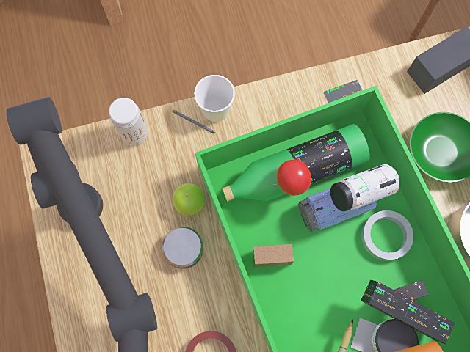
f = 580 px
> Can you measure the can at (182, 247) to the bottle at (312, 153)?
0.33 meters.
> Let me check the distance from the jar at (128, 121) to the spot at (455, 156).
0.71 meters.
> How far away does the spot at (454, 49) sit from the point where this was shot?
1.27 meters.
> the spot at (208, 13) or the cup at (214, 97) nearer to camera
The cup at (214, 97).
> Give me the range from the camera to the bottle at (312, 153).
1.19 meters.
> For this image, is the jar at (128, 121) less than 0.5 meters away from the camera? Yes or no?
No.
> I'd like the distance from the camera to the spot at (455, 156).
1.28 meters.
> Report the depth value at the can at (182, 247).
1.19 meters.
